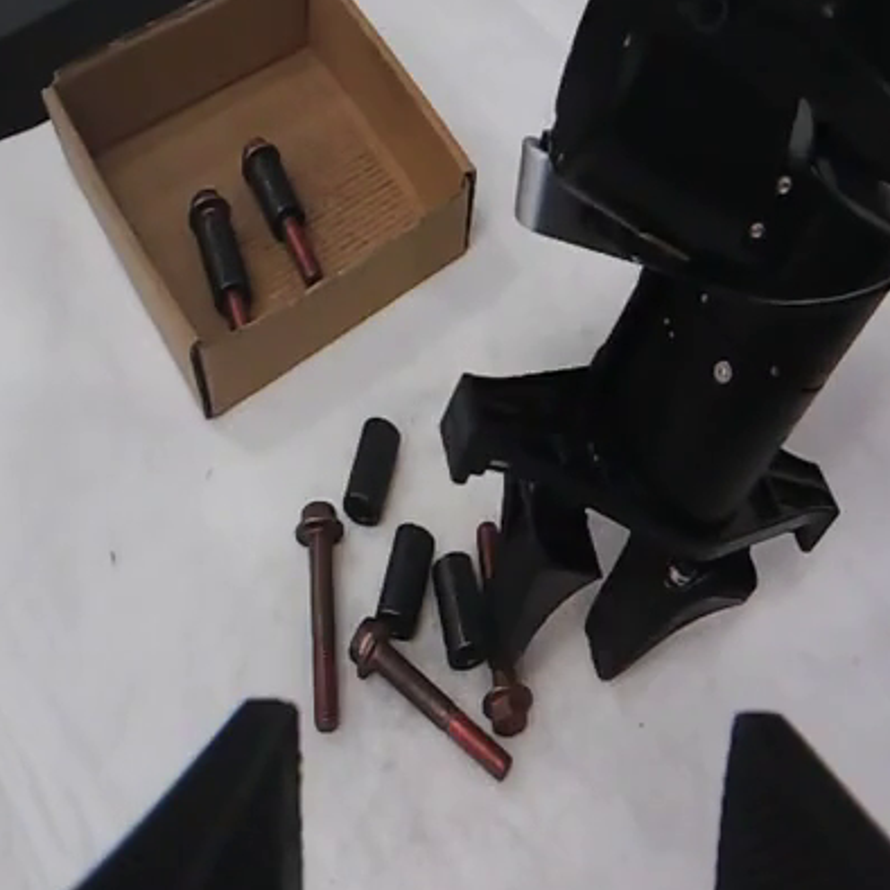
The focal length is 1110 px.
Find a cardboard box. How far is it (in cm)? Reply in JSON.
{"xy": [439, 204], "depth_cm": 44.5}
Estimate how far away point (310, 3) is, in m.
0.521
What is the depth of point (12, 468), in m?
0.417
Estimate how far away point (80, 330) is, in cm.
45.2
